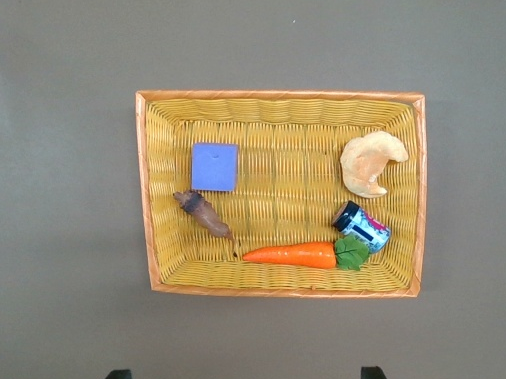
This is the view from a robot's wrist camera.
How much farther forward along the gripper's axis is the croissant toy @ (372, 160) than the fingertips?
389 mm
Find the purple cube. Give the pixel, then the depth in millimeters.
(214, 166), 537 mm
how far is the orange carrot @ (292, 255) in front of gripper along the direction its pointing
423 mm
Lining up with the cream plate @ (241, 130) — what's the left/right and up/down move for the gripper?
I don't see a cream plate.
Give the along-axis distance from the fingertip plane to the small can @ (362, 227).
399 mm
